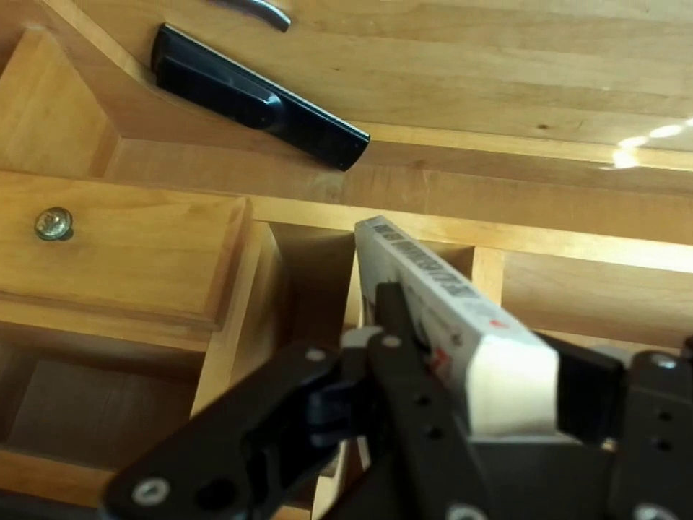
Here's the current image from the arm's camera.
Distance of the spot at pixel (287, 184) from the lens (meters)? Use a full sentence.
The spot at pixel (287, 184) appears at a camera distance of 0.516 m.
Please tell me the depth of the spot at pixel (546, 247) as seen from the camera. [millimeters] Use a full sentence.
Seen from the camera, the spot at pixel (546, 247) lies at a depth of 323 mm.
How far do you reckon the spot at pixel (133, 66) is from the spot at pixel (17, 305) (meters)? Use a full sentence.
The segment joining the spot at pixel (133, 66) and the spot at pixel (17, 305) has a length of 0.240 m.
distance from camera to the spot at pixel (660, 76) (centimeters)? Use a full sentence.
The z-distance from the camera to the spot at pixel (660, 76) is 39.3 cm.
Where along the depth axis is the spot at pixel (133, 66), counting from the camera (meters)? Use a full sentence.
Seen from the camera, the spot at pixel (133, 66) lies at a depth of 0.456 m.
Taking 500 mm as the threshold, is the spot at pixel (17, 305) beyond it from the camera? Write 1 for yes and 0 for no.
0
